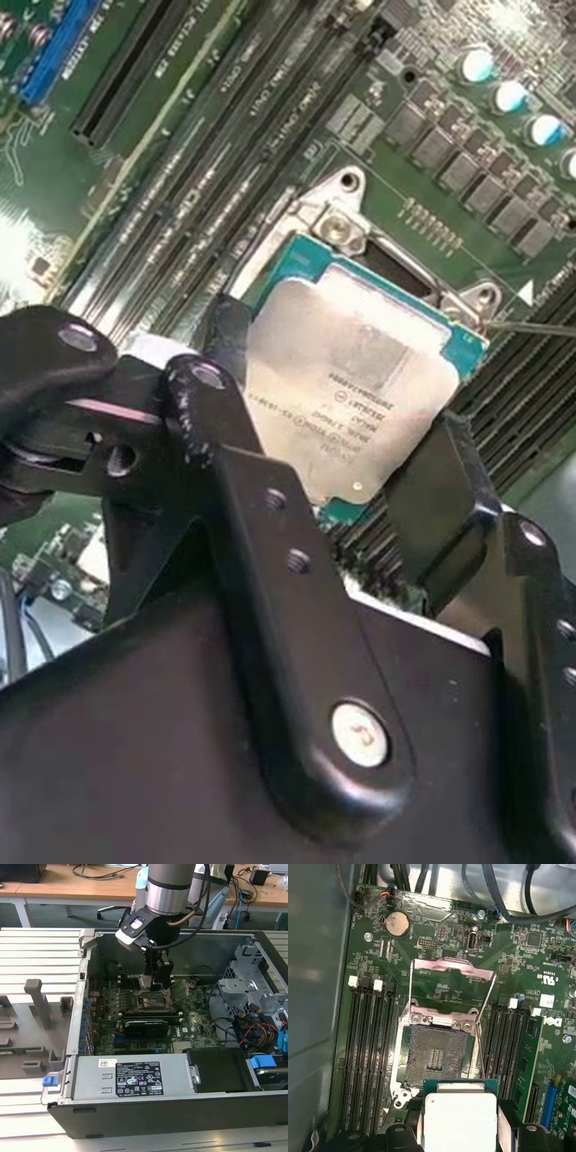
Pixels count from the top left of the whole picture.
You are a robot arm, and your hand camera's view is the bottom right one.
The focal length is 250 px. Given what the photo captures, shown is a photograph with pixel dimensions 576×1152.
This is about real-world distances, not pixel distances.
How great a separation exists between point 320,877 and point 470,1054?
0.584 ft

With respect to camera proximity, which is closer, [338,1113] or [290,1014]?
[290,1014]

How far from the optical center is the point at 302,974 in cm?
16.0

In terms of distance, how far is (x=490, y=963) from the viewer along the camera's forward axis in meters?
0.227

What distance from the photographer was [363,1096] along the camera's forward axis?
234 mm

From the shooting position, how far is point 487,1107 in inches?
5.49

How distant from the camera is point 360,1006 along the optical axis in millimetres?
228

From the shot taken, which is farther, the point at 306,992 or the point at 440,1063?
the point at 440,1063

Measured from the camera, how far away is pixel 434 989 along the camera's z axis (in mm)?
229

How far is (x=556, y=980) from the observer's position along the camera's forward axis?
8.97 inches

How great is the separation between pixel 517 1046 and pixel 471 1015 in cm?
5.3

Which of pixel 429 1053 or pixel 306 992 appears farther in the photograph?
pixel 429 1053

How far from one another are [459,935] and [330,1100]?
193mm

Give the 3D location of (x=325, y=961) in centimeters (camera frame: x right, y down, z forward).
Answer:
(-7.9, -3.4, 19.2)

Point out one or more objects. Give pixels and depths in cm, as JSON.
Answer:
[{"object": "motherboard", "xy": [548, 952], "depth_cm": 22.6}, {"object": "cpu", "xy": [459, 1122], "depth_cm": 13.9}]

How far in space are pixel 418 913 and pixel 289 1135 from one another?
199 millimetres

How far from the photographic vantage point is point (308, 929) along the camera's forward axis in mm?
159

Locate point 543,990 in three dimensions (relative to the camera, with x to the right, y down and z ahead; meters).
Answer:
(0.105, -0.016, 0.229)
